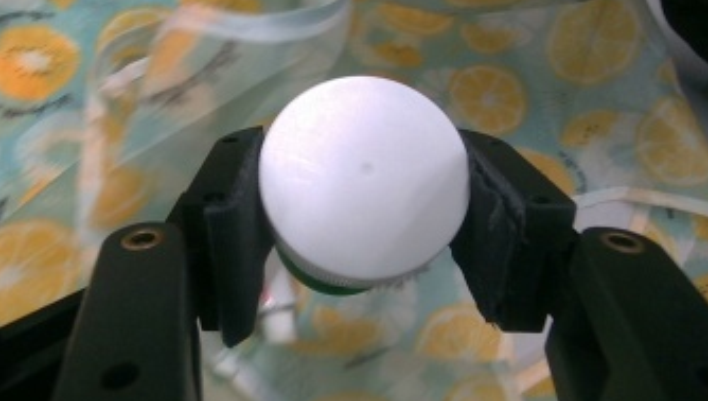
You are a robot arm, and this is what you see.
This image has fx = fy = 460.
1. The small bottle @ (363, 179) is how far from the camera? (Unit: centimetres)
8.0 cm
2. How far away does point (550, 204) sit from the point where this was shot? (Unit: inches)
2.8 in
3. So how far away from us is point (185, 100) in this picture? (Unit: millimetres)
132 mm
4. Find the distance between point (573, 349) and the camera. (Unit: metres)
0.069 m
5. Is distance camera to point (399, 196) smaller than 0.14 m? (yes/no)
yes
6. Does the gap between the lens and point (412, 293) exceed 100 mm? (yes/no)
yes
